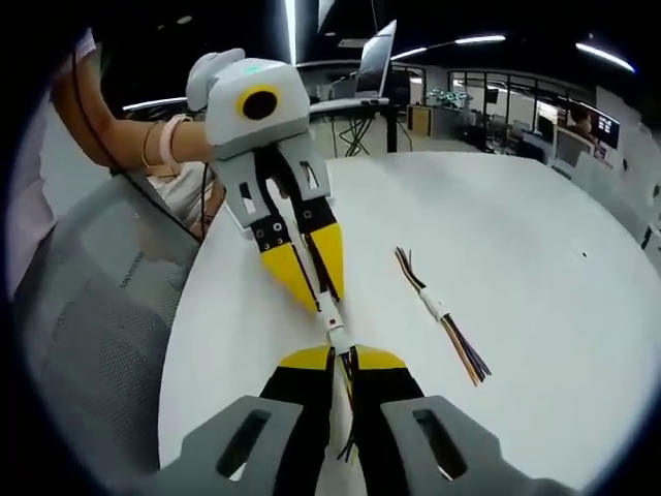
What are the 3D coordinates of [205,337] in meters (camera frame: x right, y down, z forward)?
(-0.124, 0.082, 0.165)

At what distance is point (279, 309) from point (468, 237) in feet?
0.778

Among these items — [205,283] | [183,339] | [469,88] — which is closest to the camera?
[183,339]

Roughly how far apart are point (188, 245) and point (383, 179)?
359 millimetres

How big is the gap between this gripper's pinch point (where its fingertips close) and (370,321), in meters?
0.046

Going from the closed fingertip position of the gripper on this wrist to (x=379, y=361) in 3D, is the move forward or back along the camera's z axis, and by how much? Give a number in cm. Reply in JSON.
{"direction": "back", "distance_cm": 3.4}

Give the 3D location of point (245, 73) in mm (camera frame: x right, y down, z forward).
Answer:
(-55, -105, 89)

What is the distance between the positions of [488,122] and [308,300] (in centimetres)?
517.0

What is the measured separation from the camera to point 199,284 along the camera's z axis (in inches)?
8.63

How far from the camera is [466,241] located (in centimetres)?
23.6

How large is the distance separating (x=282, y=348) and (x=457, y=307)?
15.4 cm

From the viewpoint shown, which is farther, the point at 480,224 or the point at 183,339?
the point at 480,224

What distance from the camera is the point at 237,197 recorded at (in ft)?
0.452

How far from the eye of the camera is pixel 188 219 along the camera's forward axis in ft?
2.045

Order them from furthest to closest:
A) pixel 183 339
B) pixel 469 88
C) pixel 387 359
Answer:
pixel 469 88 > pixel 183 339 > pixel 387 359

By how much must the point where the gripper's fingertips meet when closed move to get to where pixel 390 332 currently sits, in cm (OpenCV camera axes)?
(3.1, 1.0, 3.4)

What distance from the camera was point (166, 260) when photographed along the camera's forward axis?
0.732 feet

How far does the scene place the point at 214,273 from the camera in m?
0.233

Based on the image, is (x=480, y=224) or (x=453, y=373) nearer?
(x=453, y=373)

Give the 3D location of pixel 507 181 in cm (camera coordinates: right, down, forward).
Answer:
(41.2, -16.6, 38.9)

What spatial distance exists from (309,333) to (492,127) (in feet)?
16.795

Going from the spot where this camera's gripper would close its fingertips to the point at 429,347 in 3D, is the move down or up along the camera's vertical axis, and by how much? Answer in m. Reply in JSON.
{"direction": "down", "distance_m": 0.020}

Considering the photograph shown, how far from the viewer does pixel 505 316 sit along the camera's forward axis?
15.0 cm

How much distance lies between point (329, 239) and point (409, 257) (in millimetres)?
120

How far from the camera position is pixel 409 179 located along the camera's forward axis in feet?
1.287

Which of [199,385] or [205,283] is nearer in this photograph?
[199,385]

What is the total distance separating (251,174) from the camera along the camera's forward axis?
14.2 cm
